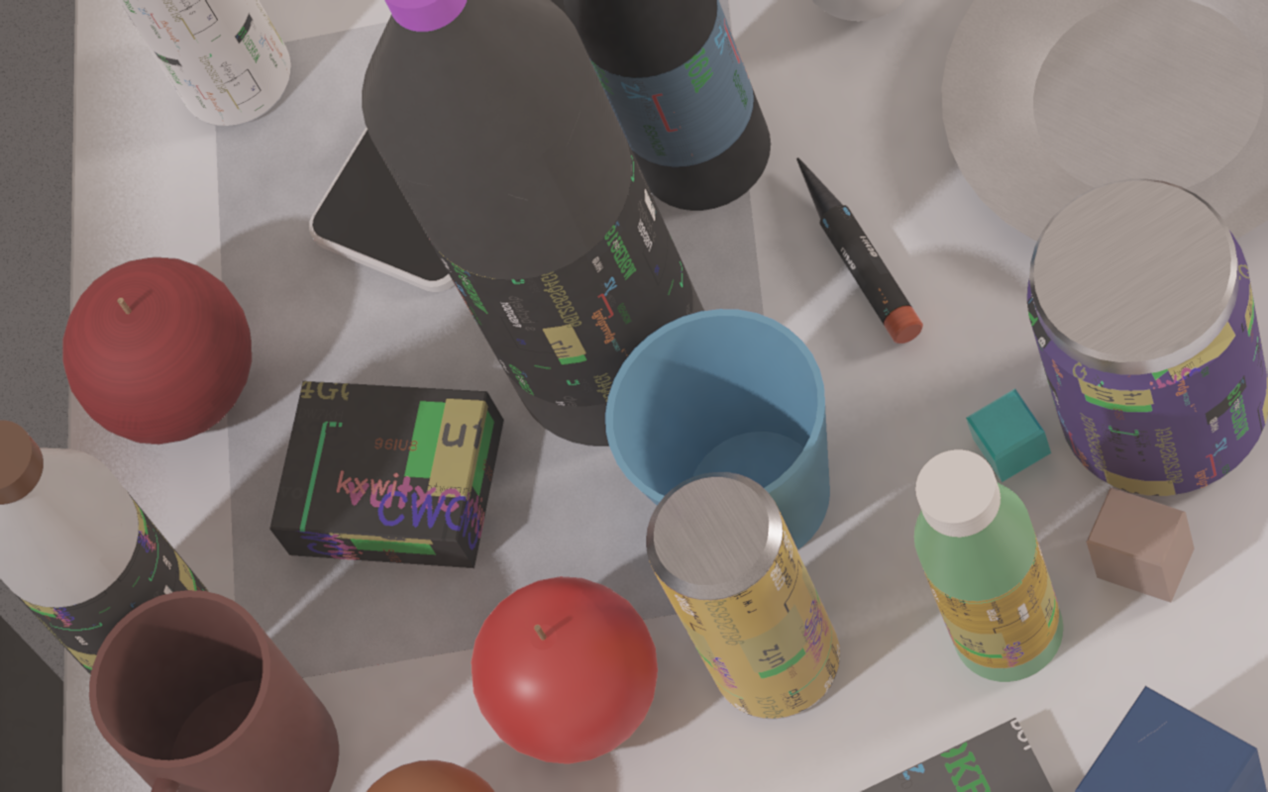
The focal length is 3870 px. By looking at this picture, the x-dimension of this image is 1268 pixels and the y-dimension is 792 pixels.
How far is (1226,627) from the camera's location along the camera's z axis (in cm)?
155.1

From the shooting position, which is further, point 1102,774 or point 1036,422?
point 1036,422

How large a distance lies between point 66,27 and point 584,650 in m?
1.54

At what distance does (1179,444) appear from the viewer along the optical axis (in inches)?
60.37

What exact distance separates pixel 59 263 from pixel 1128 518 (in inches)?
58.42

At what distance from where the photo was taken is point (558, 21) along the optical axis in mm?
1457

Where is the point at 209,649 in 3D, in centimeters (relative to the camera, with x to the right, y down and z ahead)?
(-17.6, 10.5, 160.2)

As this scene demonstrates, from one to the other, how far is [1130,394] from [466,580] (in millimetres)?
309

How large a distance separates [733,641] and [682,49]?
0.25 meters

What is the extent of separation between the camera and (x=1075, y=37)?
1.68 m

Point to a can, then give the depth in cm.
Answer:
[743,594], 146.4 cm

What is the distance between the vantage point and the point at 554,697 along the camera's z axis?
1.53 meters

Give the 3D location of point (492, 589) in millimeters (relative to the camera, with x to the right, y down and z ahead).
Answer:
(-59, 82, 1632)

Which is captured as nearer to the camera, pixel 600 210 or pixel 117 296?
pixel 600 210

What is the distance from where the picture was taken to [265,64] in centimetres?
173.8

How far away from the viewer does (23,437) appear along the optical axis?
1486mm

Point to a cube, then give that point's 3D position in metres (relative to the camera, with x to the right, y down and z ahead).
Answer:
(1008, 435), at (0.153, 0.016, 1.583)

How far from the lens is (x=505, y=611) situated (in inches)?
61.21

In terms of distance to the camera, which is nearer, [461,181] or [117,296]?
[461,181]
